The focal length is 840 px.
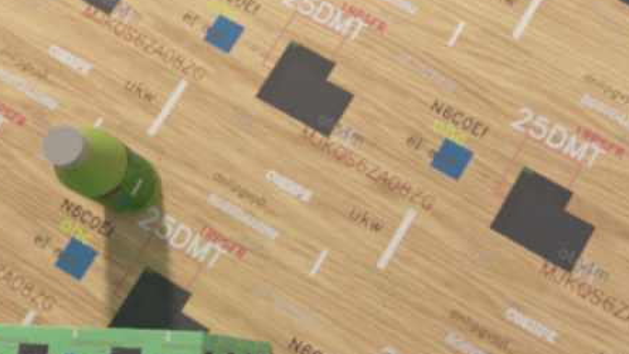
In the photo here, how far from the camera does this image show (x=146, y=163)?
29.06 inches

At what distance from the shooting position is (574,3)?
75.1 cm

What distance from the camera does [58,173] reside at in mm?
661

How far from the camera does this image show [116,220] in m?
0.766

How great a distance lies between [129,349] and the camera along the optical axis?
51.9cm

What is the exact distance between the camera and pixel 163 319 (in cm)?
74.0

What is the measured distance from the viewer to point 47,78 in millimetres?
806

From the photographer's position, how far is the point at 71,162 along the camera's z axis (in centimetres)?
62.8
